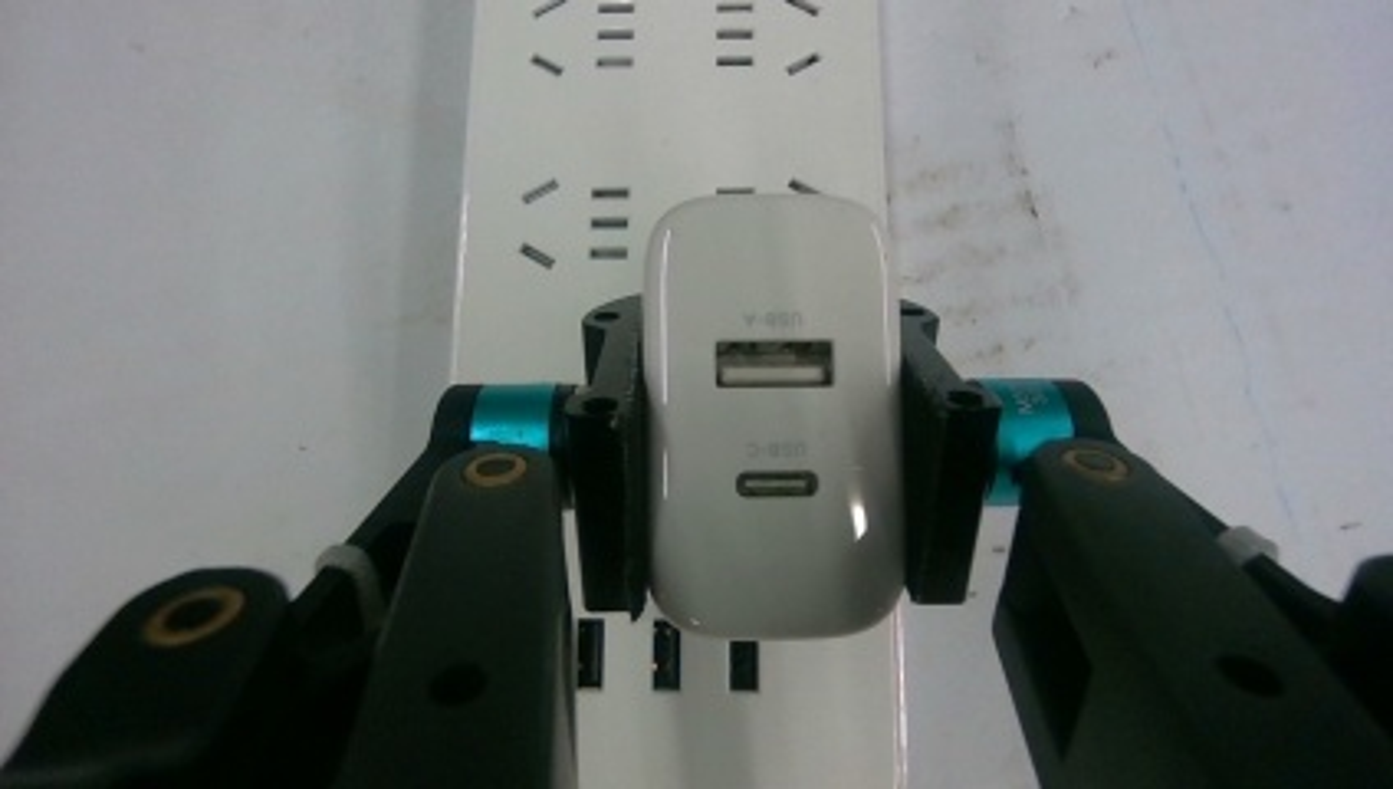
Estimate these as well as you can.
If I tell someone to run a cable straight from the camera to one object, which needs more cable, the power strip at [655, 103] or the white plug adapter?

The power strip.

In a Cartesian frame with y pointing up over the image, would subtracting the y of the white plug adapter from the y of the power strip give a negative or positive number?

Positive.

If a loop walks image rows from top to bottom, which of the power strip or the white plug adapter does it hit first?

The power strip.

